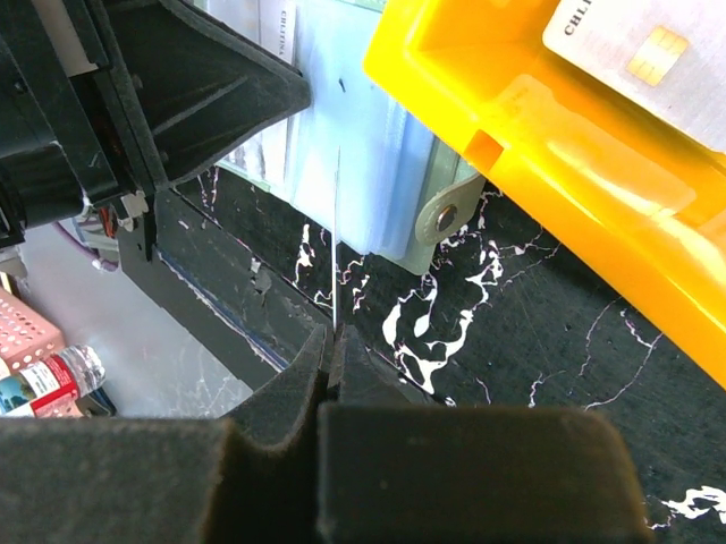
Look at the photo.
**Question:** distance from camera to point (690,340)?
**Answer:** roughly 8.7 centimetres

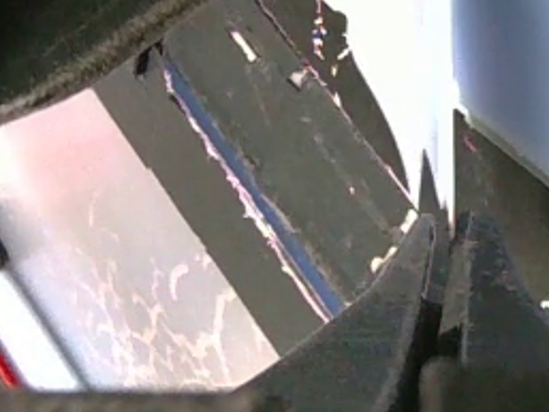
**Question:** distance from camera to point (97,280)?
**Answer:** roughly 50.7 centimetres

